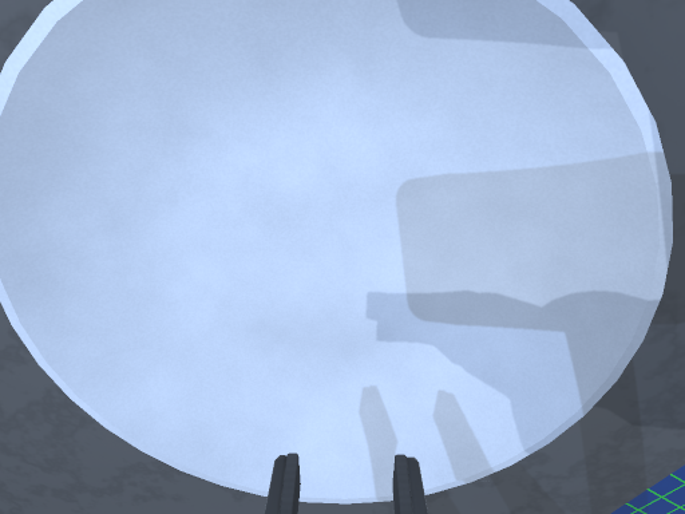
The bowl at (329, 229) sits 14.9 cm from the camera.
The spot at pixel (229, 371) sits 17.5 cm from the camera.
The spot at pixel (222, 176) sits 14.1 cm from the camera.
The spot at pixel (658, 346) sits 17.1 cm from the camera.
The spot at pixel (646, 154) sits 10.2 cm from the camera.
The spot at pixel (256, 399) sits 17.8 cm from the camera.
